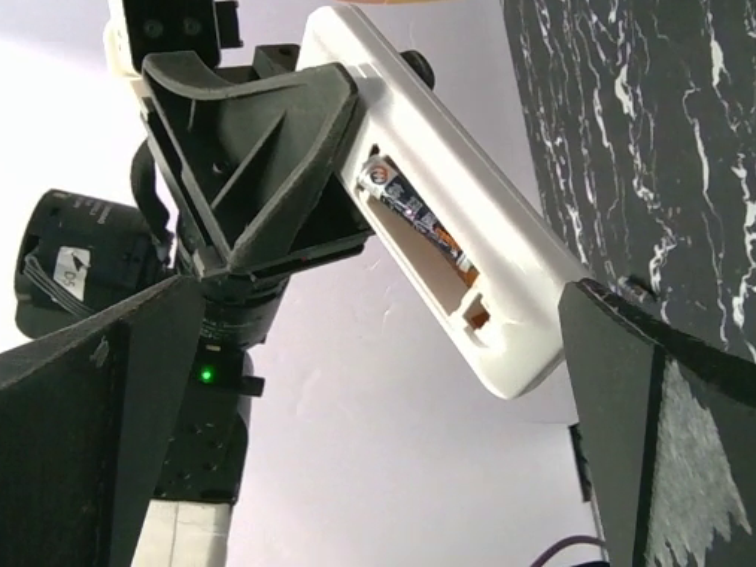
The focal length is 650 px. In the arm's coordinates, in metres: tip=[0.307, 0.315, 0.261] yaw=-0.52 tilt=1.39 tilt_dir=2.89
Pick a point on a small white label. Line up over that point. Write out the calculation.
Small white label: pixel (73, 257)
Spot straight below the gripper: (542, 260)
Offset right in the picture ≈ -0.087 m
Offset up in the picture ≈ -0.133 m
Picture right, in the arm's axes = (cos(yaw), sin(yaw)) = (cos(-0.52), sin(-0.52)) = (0.868, -0.497)
Picture up, in the arm's axes = (-sin(yaw), cos(yaw)) = (0.497, 0.868)
Move = offset right · picture right + offset up · picture up = -0.087 · (0.868, -0.497) + (-0.133) · (0.497, 0.868) = (-0.142, -0.072) m
New position = tip + move = (0.307, 0.315) + (-0.142, -0.072) = (0.165, 0.243) m
Distance to move = √((-0.142)² + (-0.072)²) = 0.159 m
Already lined up (within 0.02 m)? 0.159 ≥ 0.02, so no
